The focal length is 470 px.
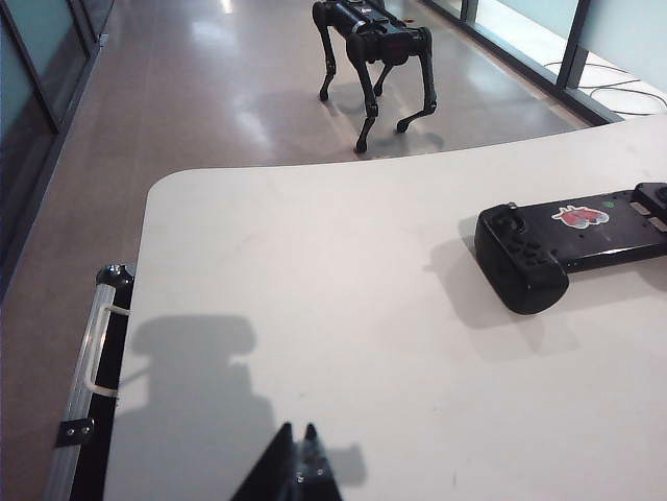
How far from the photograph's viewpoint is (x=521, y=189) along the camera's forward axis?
52.8 centimetres

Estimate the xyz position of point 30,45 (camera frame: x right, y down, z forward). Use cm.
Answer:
(-124.6, -82.4, 188.8)

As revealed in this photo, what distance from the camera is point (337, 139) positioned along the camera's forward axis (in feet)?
6.620

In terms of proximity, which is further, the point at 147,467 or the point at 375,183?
the point at 375,183

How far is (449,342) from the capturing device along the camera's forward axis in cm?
37.6

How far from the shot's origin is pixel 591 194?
1.701 ft

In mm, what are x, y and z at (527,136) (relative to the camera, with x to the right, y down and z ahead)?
(779, -485, 1996)

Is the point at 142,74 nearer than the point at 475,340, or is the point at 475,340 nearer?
the point at 475,340

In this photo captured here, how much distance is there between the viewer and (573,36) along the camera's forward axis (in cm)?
206.9

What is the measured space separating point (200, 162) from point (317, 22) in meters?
0.796

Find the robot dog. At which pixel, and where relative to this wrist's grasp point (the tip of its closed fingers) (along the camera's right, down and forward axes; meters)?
(373, 57), offset (0.121, -0.730, 1.601)

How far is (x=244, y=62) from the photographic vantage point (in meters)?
2.686

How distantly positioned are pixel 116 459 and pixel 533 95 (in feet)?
7.930

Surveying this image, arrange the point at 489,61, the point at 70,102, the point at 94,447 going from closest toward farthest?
the point at 94,447 < the point at 70,102 < the point at 489,61

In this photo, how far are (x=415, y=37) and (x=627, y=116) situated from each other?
1027mm

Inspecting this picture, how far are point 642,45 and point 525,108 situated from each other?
0.522m

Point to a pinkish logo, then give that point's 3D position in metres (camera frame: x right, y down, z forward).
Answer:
(579, 216), at (0.223, -0.033, 0.446)

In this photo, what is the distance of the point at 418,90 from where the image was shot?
236.6 centimetres

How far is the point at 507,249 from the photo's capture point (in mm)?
399
